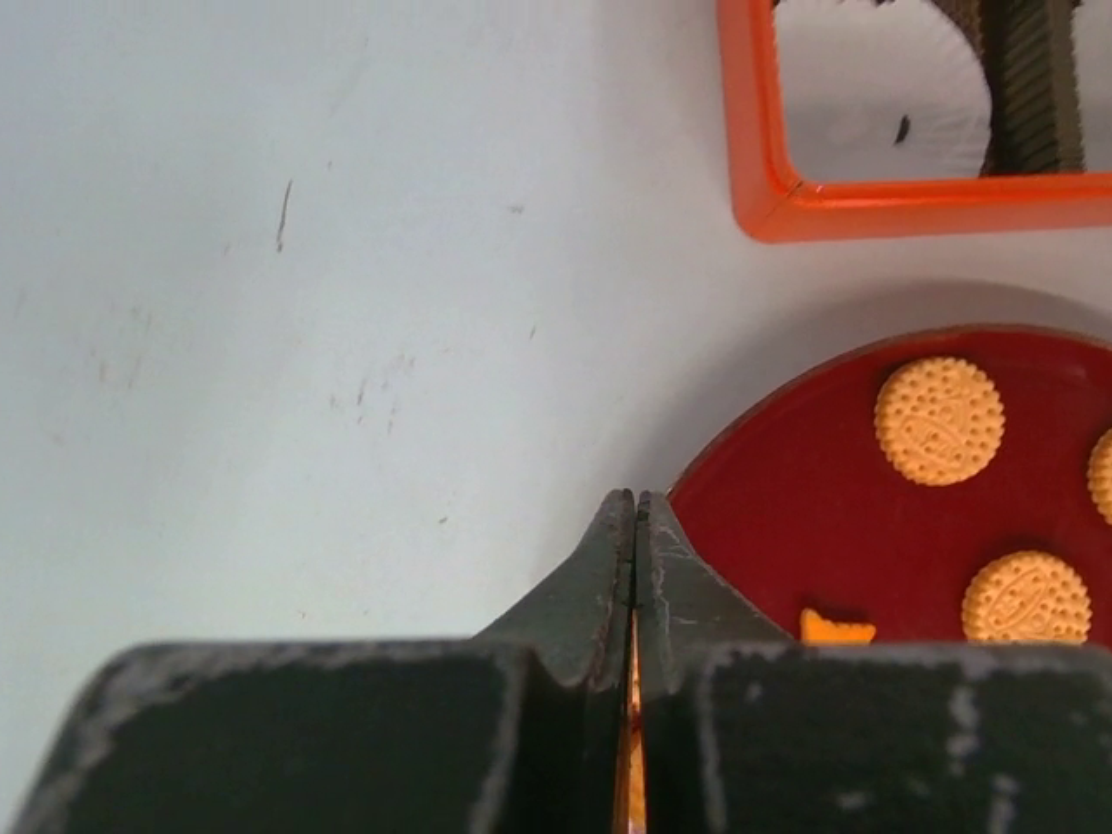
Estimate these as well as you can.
Question: How much is the distance from the round cookie at 940,409 to the orange box at 786,207? (Unit: inches) Tell me briefly.
Answer: ~3.9 inches

Question: Between the orange box at 786,207 and the plate at 843,539, which is at greater depth? Answer in a sentence.
Answer: The farther one is the plate.

Question: How far is the round cookie at 940,409 from where the picture was taken? (Unit: inches) Tell me briefly.
Answer: 10.9 inches from the camera.

Question: Give me the width of the round cookie at 940,409, please. (Unit: inches) Tell me briefly.
Answer: Probably around 1.9 inches.

